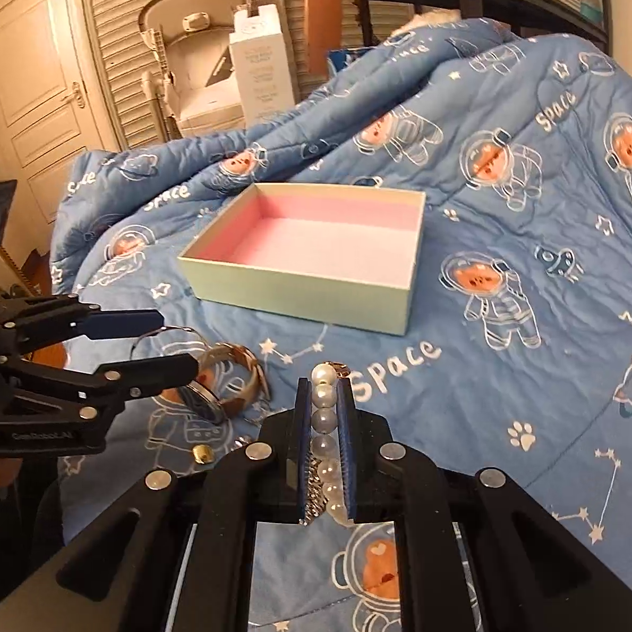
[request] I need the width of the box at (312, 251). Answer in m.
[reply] 0.211 metres.
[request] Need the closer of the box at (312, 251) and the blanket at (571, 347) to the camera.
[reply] The blanket.
